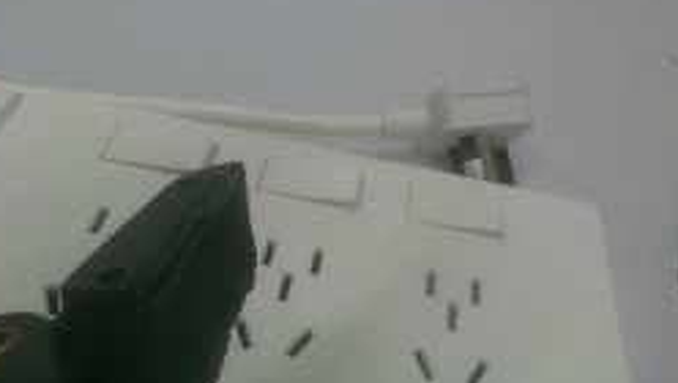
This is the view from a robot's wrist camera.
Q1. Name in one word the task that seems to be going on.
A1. Plugging

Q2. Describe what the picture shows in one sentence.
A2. A dark gripper finger is over a white power strip with switches and sockets, with a white plug and cable behind it on a pale surface.

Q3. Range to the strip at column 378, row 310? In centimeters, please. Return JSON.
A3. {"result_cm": 15.6}

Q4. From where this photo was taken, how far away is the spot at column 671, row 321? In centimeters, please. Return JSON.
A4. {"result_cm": 19.1}

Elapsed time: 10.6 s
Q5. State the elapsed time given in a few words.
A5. 10.6 s

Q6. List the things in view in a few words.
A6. power strip, plug, cable, dark gripper finger

